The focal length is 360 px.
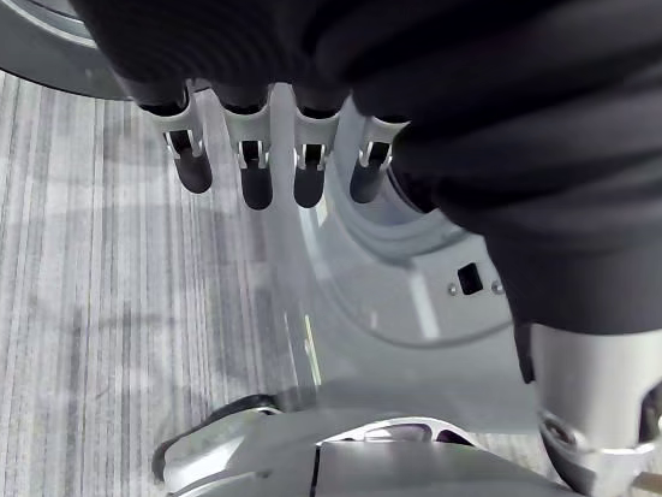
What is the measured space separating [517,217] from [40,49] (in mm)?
489

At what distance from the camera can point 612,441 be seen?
0.278 ft

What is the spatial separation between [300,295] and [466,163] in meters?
0.57

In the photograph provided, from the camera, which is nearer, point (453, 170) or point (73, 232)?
point (453, 170)

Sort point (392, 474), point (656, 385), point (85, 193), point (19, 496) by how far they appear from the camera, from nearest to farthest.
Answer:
point (656, 385) < point (392, 474) < point (19, 496) < point (85, 193)

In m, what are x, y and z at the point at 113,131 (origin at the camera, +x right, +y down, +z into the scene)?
(-0.401, -0.214, 0.665)

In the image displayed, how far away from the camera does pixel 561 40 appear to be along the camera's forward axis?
4.4cm

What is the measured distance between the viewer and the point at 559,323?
7.5cm

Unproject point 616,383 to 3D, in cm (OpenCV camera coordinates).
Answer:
(5.9, 2.8, 7.5)

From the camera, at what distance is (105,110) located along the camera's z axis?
0.68 m

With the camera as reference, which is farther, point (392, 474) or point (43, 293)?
point (43, 293)

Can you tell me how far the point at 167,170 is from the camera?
2.173 ft

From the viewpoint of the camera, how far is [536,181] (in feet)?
0.19

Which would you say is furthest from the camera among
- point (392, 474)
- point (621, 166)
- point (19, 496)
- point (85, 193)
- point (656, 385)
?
point (85, 193)

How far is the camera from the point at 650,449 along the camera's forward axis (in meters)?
0.09

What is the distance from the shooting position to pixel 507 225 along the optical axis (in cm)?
6.5

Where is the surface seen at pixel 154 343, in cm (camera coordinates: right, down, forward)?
(-27.0, 14.5, 54.7)

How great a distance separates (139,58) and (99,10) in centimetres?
1.1

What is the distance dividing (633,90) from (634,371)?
0.182 ft

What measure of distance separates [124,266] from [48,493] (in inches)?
12.31

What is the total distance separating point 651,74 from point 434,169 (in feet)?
0.10

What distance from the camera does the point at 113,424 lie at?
0.50 metres

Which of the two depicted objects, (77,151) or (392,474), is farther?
(77,151)
